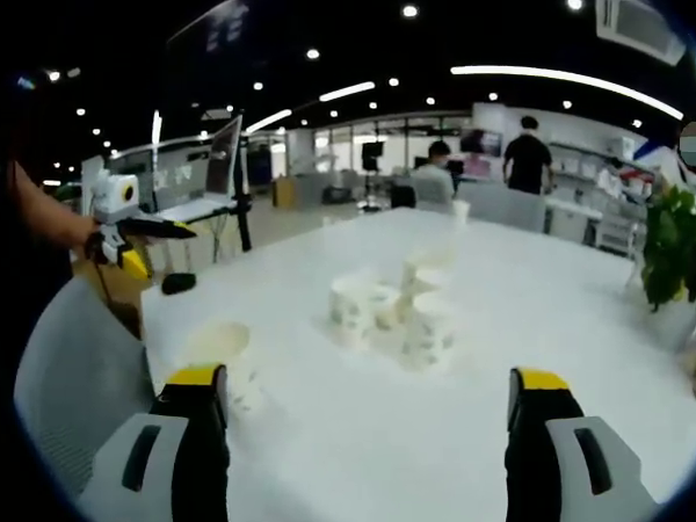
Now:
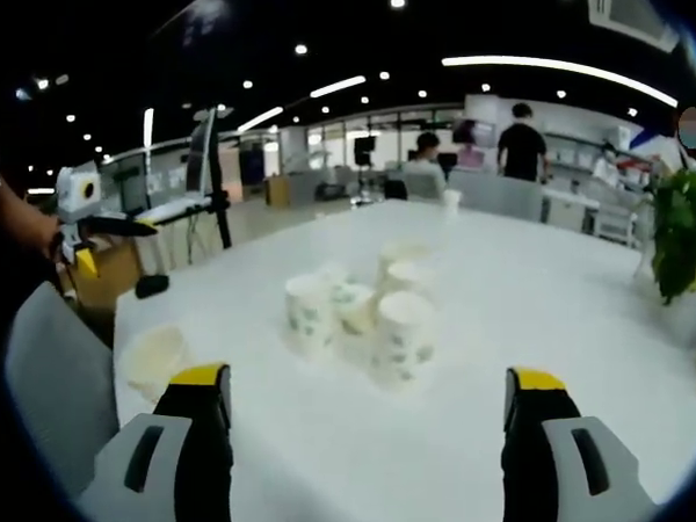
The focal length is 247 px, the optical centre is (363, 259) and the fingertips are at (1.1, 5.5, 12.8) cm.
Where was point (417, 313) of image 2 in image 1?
[445, 310]
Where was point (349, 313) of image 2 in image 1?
[382, 311]
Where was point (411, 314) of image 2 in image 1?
[440, 310]
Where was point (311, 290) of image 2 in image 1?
[353, 289]
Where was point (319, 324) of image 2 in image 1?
[359, 319]
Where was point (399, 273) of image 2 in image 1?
[425, 278]
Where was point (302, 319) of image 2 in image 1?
[346, 314]
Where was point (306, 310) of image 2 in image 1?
[350, 306]
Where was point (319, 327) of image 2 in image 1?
[359, 322]
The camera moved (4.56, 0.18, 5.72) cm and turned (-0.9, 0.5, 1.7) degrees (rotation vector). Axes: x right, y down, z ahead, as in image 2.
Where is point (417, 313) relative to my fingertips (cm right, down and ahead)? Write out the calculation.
In image 1: (445, 310)
Lens distortion: too large to triangulate
Estimated depth ≈ 21.2 cm
Right of the camera ≈ 4.8 cm
Down from the camera ≈ 4.8 cm
From the fingertips = (right, down, depth) - fingertips = (4.8, 4.8, 21.2) - (1.1, 5.5, 12.8) = (3.7, -0.7, 8.4) cm
Is that point where the fingertips would close? no
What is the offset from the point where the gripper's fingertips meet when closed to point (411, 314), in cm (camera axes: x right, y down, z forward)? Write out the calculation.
In image 1: (440, 310)
Lens distortion: too large to triangulate
Estimated depth ≈ 21.0 cm
Right of the camera ≈ 4.2 cm
Down from the camera ≈ 4.8 cm
From the fingertips = (right, down, depth) - fingertips = (4.2, 4.8, 21.0) - (1.1, 5.5, 12.8) = (3.1, -0.7, 8.2) cm
Is that point where the fingertips would close? no
